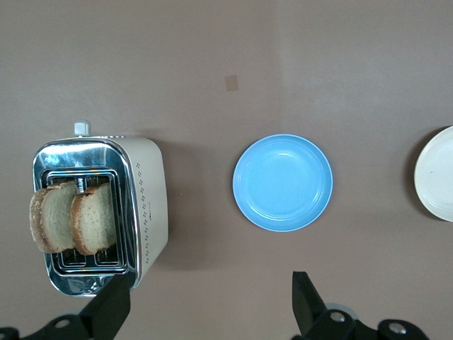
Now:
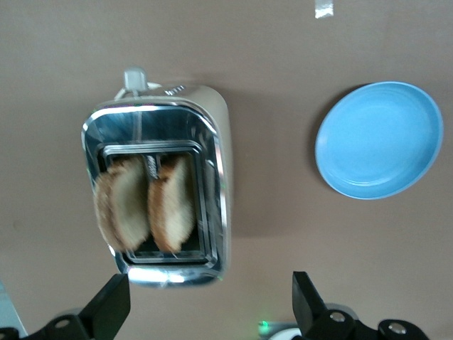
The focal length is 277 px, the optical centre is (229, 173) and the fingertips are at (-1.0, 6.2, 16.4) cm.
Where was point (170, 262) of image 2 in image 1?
[93, 270]
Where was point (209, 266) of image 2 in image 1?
[125, 274]
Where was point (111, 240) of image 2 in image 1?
[39, 240]
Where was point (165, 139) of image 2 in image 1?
[90, 166]
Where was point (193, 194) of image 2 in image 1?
[112, 210]
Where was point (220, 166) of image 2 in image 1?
[131, 186]
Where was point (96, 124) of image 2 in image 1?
[43, 154]
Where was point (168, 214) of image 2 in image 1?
[86, 220]
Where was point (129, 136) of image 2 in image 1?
[65, 163]
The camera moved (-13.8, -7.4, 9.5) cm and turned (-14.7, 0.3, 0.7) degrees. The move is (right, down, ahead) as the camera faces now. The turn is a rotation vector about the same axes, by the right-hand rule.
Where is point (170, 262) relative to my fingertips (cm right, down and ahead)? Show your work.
Same point in image 1: (93, 270)
Lens distortion: small
Corrected for the turn = (93, 270) rotated by (14.7, -0.3, -0.7) degrees = (99, 197)
Shift in x = 99 − 170 = -71 px
Pixels from centre = 99 − 229 = -130 px
Depth = (focal length × move right − pixels from centre × move ahead) ÷ shift = (277 × (-13.8) − (-130) × 9.5) ÷ (-71) = (-3822.6 − (-1235)) ÷ (-71) = -2587.6 ÷ (-71) = 36.4 cm
Right of the camera = (x − centre x) × depth ÷ focal length = (170 − 229) × 36.4 ÷ 277 = -7.8 cm
Down from the camera = (y − centre y) × depth ÷ focal length = (262 − 173) × 36.4 ÷ 277 = 11.7 cm
From the fingertips = (right, down, depth) − fingertips = (-7.8, 11.7, 36.4) − (-1.0, 6.2, 16.4) = (-6.8, 5.5, 20.0) cm
Between the fingers? no
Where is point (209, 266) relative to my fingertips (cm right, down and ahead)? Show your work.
Same point in image 1: (125, 274)
Lens distortion: small
Corrected for the turn = (125, 274) rotated by (14.7, -0.3, -0.7) degrees = (130, 200)
Shift in x = 130 − 209 = -79 px
Pixels from centre = 130 − 229 = -99 px
Depth = (focal length × move right − pixels from centre × move ahead) ÷ shift = (277 × (-13.8) − (-99) × 9.5) ÷ (-79) = (-3822.6 − (-940.5)) ÷ (-79) = -2882.1 ÷ (-79) = 36.5 cm
Right of the camera = (x − centre x) × depth ÷ focal length = (209 − 229) × 36.5 ÷ 277 = -2.6 cm
Down from the camera = (y − centre y) × depth ÷ focal length = (266 − 173) × 36.5 ÷ 277 = 12.3 cm
From the fingertips = (right, down, depth) − fingertips = (-2.6, 12.3, 36.5) − (-1.0, 6.2, 16.4) = (-1.6, 6.1, 20.1) cm
Between the fingers? no
